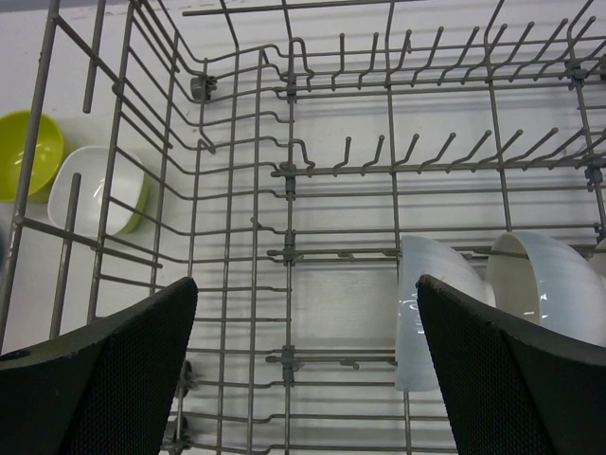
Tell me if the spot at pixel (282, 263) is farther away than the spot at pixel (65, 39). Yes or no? no
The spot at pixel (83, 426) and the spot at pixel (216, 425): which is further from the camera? The spot at pixel (216, 425) is deeper.
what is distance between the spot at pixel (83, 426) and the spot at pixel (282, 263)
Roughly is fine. About 32 cm, straight-line.
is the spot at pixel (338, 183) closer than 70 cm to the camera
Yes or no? yes
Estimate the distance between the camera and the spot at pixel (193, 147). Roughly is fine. The spot at pixel (193, 147) sits about 43 cm away.
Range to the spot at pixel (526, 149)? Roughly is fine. 39 cm from the camera.
